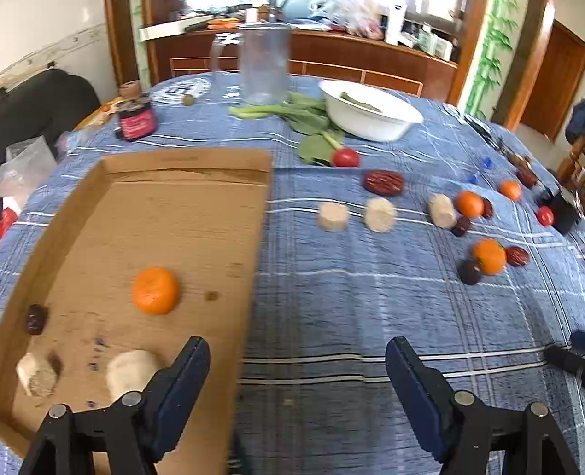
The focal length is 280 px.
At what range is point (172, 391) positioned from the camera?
72mm

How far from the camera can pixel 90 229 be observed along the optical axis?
240mm

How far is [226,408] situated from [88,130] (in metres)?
1.005

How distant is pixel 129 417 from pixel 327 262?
0.188 metres

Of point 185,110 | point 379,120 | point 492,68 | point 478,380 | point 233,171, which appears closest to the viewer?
point 478,380

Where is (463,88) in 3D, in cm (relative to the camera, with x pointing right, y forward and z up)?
(58.6, 75.8, 54.0)

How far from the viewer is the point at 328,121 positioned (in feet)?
1.241

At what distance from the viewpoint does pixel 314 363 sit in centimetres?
17.1

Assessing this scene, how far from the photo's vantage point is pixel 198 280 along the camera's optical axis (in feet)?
0.680

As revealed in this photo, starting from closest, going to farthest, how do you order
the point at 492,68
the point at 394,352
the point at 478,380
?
the point at 394,352 < the point at 478,380 < the point at 492,68

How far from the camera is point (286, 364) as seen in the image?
171 mm

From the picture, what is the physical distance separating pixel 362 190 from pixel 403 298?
0.133 metres

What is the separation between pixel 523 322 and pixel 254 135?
0.380m

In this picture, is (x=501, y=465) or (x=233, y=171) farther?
(x=233, y=171)

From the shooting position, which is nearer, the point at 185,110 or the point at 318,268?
the point at 318,268

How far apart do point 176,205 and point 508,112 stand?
3.716ft

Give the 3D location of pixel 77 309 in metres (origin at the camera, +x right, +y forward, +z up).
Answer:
(-0.179, 0.179, -0.054)

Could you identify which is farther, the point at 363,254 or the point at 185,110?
the point at 185,110

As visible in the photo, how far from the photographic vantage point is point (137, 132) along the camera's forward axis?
1.169 ft

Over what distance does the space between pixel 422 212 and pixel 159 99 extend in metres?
0.494

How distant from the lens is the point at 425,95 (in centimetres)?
82.2

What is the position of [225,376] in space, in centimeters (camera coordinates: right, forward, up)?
(-4.3, 16.1, -8.7)

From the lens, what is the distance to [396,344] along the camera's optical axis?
99 millimetres
